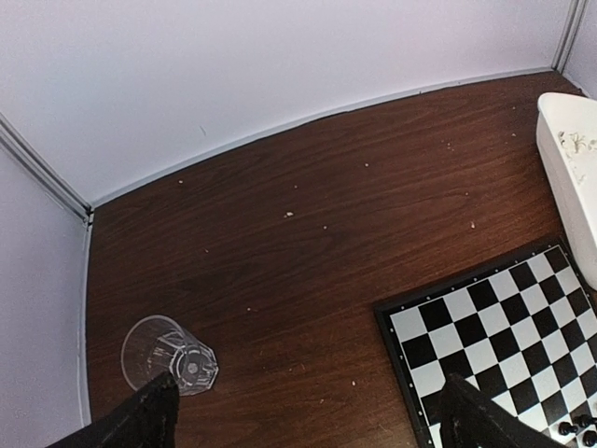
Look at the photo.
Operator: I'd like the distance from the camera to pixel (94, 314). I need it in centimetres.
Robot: Looks like 40.1 centimetres.
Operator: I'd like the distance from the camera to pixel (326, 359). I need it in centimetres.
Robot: Looks like 32.6 centimetres.
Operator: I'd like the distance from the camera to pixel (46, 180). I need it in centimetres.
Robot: Looks like 43.3 centimetres.
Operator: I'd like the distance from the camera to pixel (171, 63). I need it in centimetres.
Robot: Looks like 39.4 centimetres.
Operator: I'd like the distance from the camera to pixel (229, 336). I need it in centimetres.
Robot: Looks like 35.7 centimetres.
